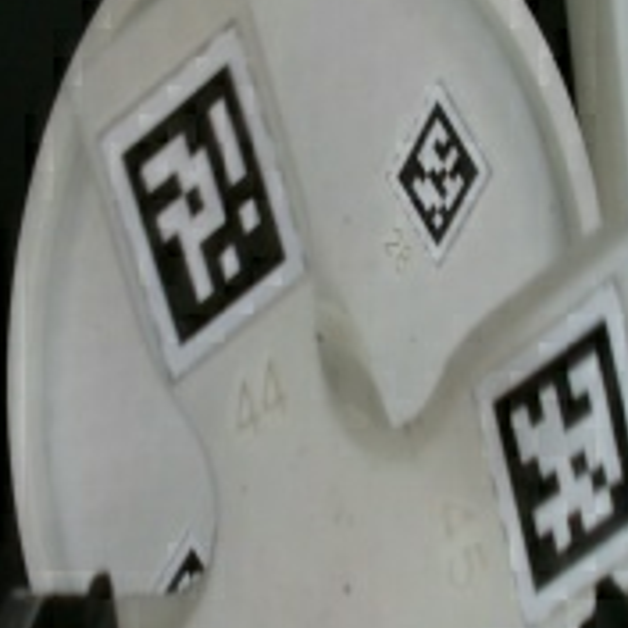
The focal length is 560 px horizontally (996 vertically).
am i right that point (315, 30) is further from camera than point (483, 330) yes
Is point (148, 533) out past 9.2 centimeters from the camera? yes
How far is point (426, 586) to point (362, 162)? Reply in plain English. 11.7 centimeters or so.
Could you tell me how far apart point (315, 30) and point (583, 312) really are? Reply in plain English. About 12.3 centimeters, straight-line.
